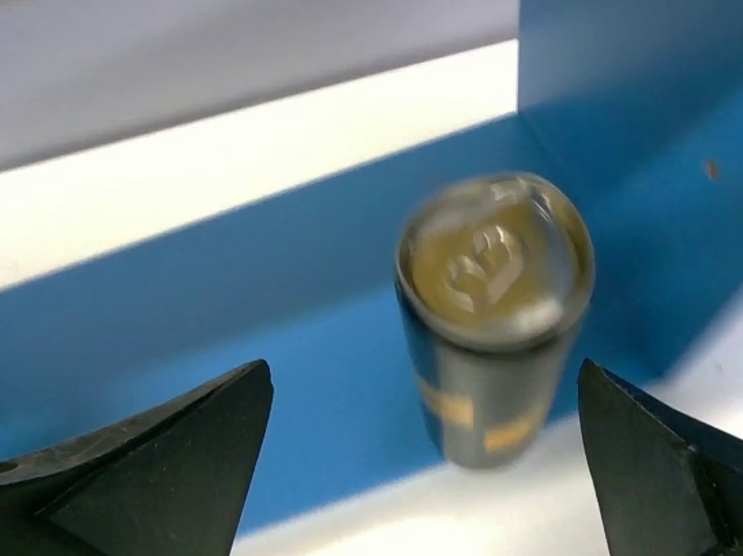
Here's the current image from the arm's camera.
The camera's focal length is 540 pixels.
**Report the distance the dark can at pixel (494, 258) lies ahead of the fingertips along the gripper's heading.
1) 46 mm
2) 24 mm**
2

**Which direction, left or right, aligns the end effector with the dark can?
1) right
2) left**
1

